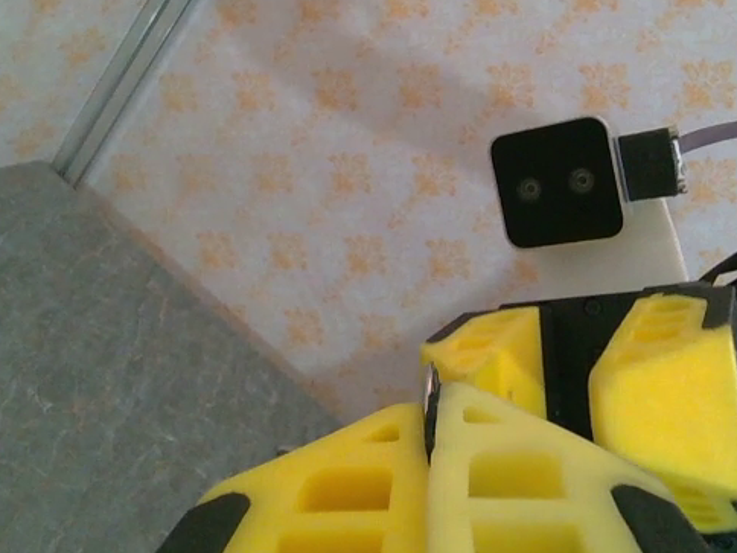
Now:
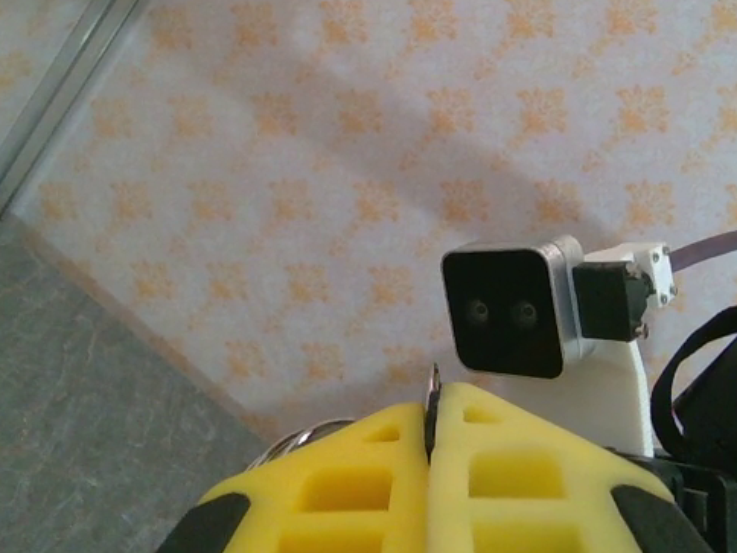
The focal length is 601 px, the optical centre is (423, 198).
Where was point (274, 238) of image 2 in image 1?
[334, 211]
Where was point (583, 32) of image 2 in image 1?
[649, 5]
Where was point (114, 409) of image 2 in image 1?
[186, 370]
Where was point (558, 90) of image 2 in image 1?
[621, 65]
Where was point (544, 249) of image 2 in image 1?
moved
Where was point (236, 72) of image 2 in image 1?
[299, 47]
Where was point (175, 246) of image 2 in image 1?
[239, 217]
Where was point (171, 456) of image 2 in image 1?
[238, 416]
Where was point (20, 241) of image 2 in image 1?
[95, 210]
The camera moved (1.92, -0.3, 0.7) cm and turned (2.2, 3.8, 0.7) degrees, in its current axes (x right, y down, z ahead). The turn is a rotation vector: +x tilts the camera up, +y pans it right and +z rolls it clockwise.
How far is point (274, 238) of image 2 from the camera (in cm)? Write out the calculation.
Match in image 1: (334, 211)
Lens distortion: small
With the camera's turn undone = (334, 211) rotated by (-2.2, -3.8, -0.7) degrees = (293, 236)
Shift in x = 293 − 274 = 19 px
Pixels from centre = 293 − 423 = -130 px
Depth = (focal length × move right − pixels from centre × move ahead) / shift = (601 × 1.92 − (-130) × 0.7) / 19 = (1153.92 − (-91)) / 19 = 1244.92 / 19 = 65.5 cm
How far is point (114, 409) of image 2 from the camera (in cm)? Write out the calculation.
Match in image 1: (186, 370)
Lens distortion: small
With the camera's turn undone = (186, 370) rotated by (-2.2, -3.8, -0.7) degrees = (138, 404)
Shift in x = 138 − 114 = 24 px
Pixels from centre = 138 − 423 = -285 px
Depth = (focal length × move right − pixels from centre × move ahead) / shift = (601 × 1.92 − (-285) × 0.7) / 24 = (1153.92 − (-199.5)) / 24 = 1353.42 / 24 = 56.4 cm
